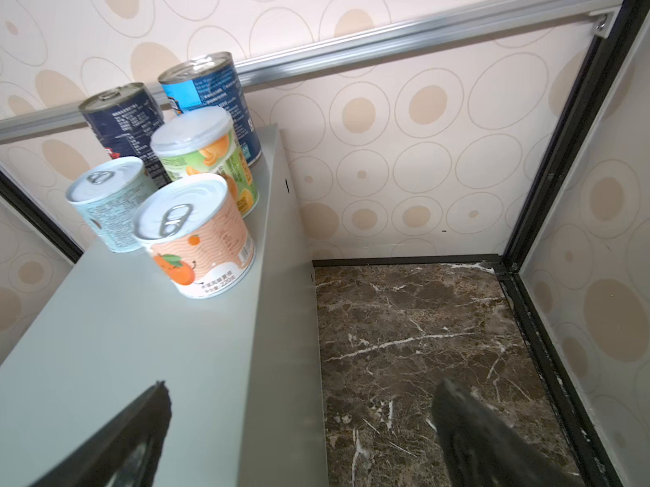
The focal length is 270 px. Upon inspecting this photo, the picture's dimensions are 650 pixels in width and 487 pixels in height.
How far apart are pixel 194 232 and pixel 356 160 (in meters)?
0.418

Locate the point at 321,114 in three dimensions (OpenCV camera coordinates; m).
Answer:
(-0.008, -0.215, 0.483)

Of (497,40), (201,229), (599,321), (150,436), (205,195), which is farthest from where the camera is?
(599,321)

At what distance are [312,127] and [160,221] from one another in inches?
14.88

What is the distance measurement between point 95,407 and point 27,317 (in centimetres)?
84.5

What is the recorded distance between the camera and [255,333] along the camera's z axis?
184 millimetres

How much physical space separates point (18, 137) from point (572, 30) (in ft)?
3.364

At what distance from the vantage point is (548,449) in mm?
403

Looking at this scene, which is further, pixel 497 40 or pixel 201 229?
pixel 497 40

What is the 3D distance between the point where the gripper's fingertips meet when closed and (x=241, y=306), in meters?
0.120

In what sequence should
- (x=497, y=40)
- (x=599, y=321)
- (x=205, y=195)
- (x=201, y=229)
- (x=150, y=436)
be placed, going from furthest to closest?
1. (x=599, y=321)
2. (x=497, y=40)
3. (x=205, y=195)
4. (x=201, y=229)
5. (x=150, y=436)

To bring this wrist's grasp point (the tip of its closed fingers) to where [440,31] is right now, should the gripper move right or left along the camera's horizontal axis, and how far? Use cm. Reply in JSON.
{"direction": "right", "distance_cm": 16.1}

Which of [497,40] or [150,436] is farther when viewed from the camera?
[497,40]

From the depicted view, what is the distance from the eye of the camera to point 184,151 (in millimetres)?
215

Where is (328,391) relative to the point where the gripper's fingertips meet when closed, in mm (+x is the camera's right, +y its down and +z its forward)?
(13, 194, 388)

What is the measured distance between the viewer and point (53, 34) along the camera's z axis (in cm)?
41.6

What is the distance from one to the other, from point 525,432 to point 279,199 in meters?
0.468

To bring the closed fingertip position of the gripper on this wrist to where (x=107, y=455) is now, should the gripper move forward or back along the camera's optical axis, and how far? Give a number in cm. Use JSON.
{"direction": "back", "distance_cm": 3.3}

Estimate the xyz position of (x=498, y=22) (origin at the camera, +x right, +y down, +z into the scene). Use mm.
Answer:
(220, -265, 364)

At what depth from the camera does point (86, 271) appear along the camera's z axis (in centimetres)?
25.4

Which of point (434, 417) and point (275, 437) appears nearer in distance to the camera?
point (434, 417)

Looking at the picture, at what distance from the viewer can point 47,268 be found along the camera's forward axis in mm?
728

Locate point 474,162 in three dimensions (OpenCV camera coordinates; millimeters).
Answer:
(272, -140, 522)

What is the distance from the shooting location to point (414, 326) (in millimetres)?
546

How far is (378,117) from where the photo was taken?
481 mm

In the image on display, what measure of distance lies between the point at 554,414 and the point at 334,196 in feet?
1.600

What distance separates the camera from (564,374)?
49.9 cm
